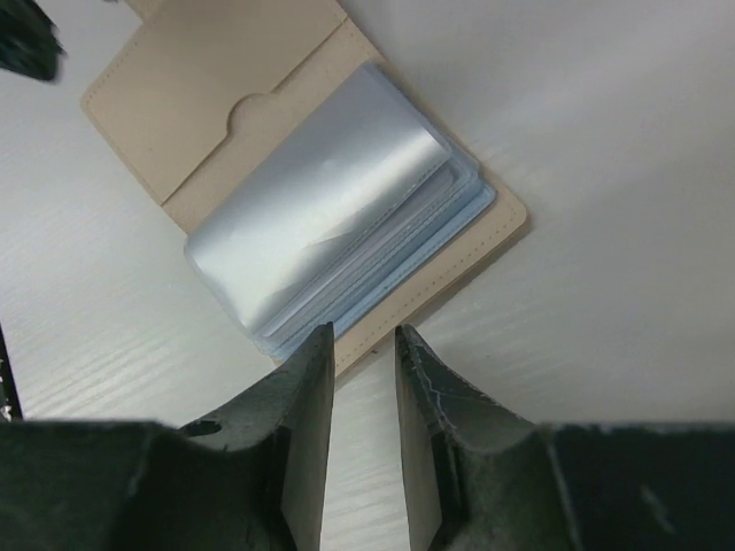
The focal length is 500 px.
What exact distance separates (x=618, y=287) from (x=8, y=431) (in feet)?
0.517

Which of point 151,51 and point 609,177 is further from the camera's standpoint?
point 151,51

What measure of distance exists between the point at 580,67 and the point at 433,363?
11.7 centimetres

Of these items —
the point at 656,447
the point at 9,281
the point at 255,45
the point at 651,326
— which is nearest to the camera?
the point at 656,447

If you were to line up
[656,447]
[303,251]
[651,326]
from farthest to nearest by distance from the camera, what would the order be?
[303,251] > [651,326] > [656,447]

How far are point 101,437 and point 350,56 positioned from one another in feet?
0.603

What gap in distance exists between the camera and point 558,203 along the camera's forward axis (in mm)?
161

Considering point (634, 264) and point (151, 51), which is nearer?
point (634, 264)

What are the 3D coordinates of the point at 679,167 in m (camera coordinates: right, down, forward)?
(0.095, -0.033, 0.151)

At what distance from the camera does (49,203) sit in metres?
0.236

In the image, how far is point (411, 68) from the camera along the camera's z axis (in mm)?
182

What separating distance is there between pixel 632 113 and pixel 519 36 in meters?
0.046

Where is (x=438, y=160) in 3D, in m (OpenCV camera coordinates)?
(0.023, -0.038, 0.163)

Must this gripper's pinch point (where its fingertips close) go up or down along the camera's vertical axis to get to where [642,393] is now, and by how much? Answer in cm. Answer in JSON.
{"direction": "down", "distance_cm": 1.8}

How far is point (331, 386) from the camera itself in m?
0.127

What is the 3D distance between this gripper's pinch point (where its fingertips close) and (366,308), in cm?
2.8

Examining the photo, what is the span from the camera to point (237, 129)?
0.671 feet

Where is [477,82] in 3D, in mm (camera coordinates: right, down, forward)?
(38, -68, 174)

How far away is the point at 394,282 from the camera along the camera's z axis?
0.175 metres

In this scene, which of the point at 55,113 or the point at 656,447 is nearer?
the point at 656,447

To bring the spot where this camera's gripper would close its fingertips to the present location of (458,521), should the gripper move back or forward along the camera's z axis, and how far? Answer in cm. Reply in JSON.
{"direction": "back", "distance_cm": 9.2}

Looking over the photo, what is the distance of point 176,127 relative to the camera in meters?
0.212

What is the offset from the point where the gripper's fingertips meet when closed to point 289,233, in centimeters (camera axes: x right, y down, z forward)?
(-2.6, -3.2, 2.3)

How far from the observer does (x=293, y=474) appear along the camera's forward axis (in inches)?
2.75

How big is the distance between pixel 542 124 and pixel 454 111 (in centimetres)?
3.1

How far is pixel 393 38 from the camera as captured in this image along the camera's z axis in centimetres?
18.6

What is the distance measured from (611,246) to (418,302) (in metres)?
0.064
